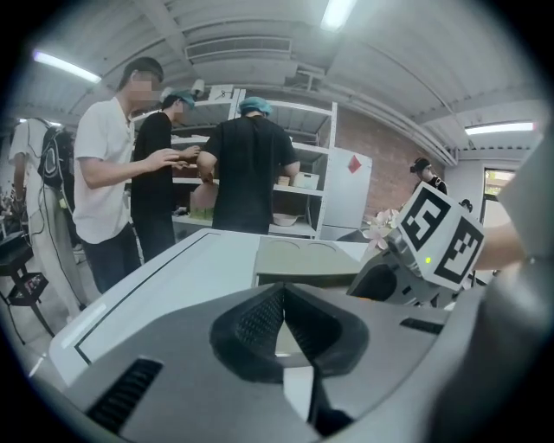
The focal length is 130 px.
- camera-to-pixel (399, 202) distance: 7 feet.
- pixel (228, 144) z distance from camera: 2 feet.
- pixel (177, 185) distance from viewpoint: 5 feet.
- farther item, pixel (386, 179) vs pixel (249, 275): Pixel (386, 179).
